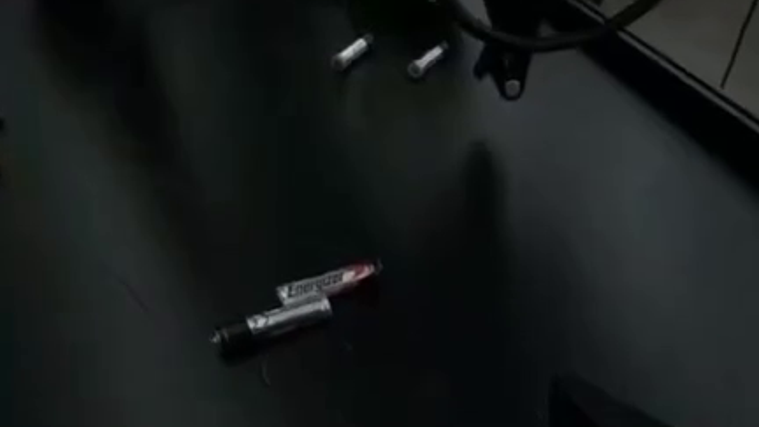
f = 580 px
Input: Sideways move to line up with the small silvery cylindrical battery at 253,329, please.
A: right 0.079 m B: left 0.079 m
Output: B
Input: How much further along its pointing direction must the tool tip go to reach the level of the small silvery cylindrical battery at 253,329?
A: 0.046 m B: 0.097 m
Output: B
